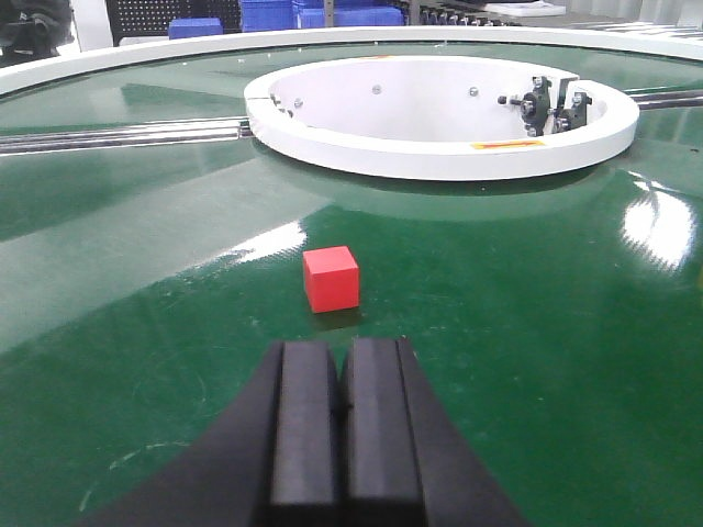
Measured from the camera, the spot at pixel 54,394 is 0.33 metres away.
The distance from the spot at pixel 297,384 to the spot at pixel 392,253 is 0.39 metres.
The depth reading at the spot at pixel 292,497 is 0.08 metres.
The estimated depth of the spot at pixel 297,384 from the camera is 0.10 metres.
